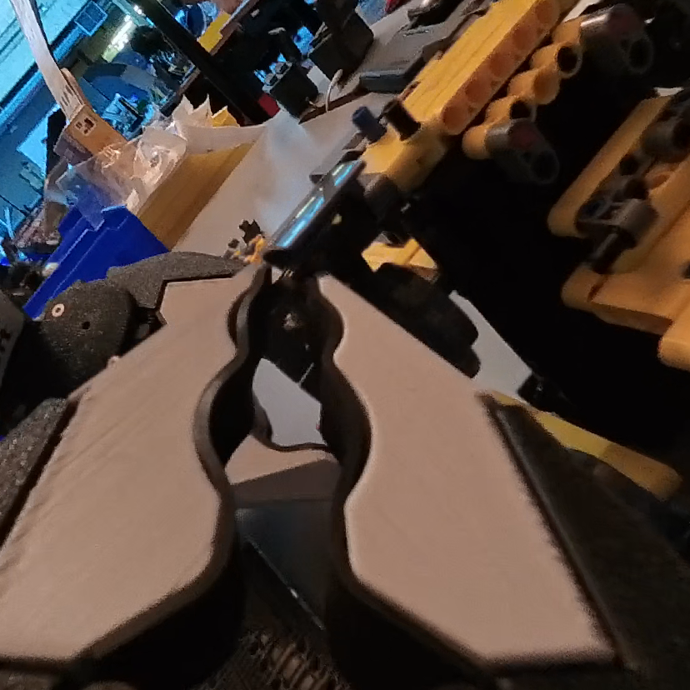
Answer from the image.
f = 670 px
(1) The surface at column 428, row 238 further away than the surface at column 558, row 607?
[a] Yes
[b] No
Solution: a
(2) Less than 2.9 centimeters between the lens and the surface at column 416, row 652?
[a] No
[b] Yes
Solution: a
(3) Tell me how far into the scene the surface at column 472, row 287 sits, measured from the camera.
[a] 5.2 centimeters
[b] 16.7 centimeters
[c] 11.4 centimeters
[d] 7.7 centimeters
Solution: b
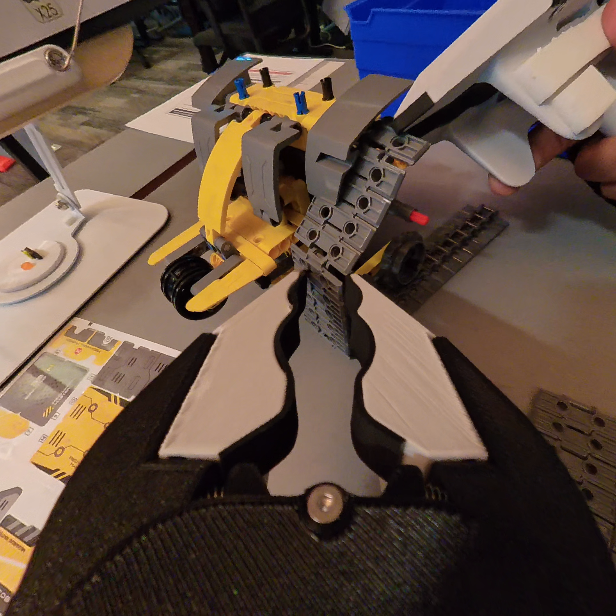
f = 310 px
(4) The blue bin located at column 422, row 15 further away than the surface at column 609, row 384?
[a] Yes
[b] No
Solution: a
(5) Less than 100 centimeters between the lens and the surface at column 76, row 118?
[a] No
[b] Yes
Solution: a
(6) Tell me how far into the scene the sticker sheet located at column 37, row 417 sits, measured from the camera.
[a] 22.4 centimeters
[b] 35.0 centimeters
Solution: a
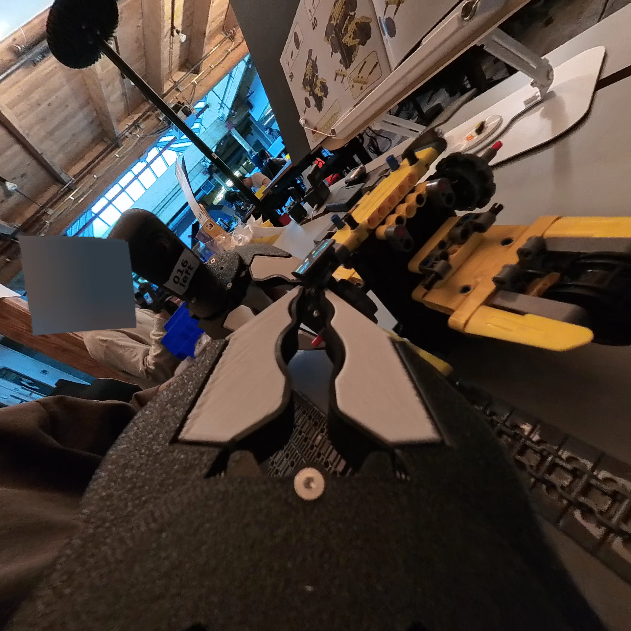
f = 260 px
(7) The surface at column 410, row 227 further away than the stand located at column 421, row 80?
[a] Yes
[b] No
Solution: b
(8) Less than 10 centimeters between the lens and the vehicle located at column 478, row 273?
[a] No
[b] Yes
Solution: a
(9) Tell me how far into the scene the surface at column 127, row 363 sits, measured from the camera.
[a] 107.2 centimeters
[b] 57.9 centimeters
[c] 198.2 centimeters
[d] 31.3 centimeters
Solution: a
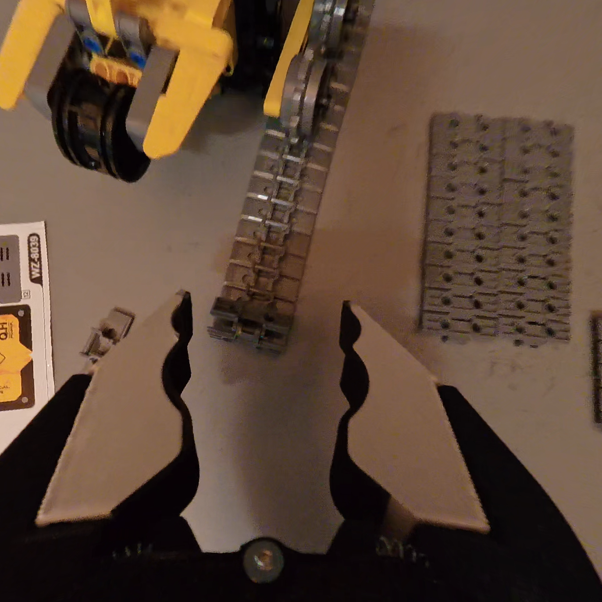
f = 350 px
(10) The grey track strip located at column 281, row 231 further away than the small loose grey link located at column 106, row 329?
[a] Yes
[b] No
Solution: a
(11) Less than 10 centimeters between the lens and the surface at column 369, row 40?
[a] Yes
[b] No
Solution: b
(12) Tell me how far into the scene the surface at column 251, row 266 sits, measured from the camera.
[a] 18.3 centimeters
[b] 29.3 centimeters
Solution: a
